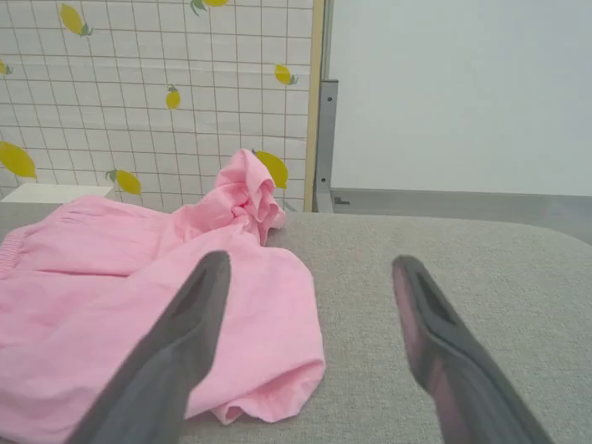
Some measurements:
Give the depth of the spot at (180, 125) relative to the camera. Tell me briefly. Somewhere near 90.3 cm.
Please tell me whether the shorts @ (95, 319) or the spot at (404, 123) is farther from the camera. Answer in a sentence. The spot at (404, 123) is further away.
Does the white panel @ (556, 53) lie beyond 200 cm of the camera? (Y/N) N
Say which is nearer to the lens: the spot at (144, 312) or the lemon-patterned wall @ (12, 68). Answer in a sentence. It looks like the spot at (144, 312) is nearer.
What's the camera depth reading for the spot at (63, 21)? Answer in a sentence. It's 79.3 cm away.
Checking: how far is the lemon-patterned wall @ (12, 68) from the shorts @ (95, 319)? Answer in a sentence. I'd say 85.0 cm.
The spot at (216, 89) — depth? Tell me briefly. Roughly 86.1 cm from the viewpoint.
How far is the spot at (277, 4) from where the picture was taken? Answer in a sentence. It's 77.8 cm away.
